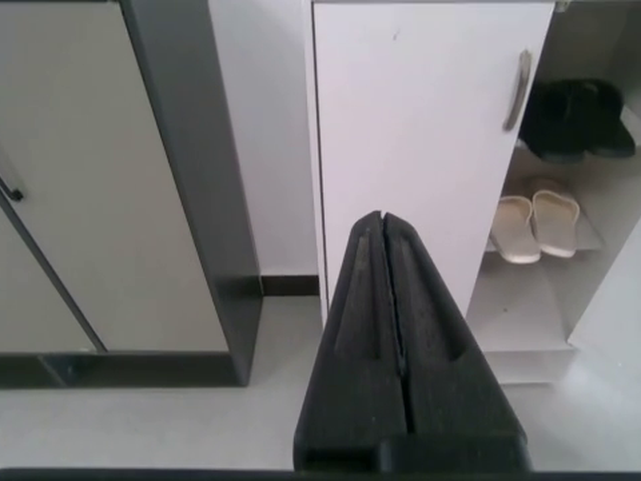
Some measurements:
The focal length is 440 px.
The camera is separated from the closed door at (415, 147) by 57.7 centimetres.
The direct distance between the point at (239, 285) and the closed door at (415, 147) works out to 52.7 centimetres.
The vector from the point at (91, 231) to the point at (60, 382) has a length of 53.7 centimetres.
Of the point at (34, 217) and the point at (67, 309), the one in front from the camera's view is the point at (34, 217).
